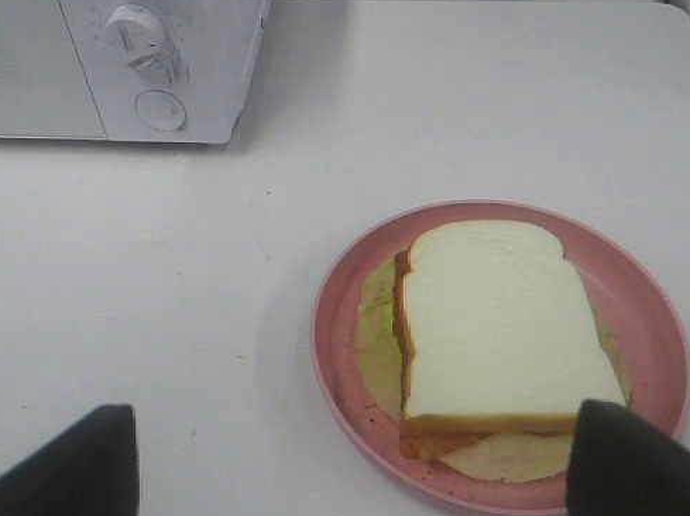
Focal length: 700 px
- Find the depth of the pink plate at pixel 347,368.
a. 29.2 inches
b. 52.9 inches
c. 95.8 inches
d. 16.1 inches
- d.
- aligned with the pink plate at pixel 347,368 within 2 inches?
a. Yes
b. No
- b.
